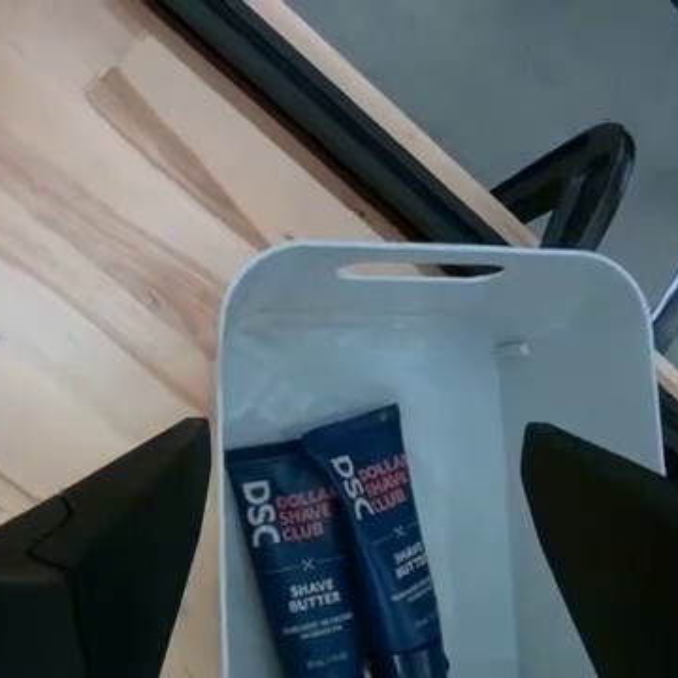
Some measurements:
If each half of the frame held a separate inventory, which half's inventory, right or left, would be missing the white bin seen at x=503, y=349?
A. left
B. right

A. left

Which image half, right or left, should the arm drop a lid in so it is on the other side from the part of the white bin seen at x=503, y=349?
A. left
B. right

A. left

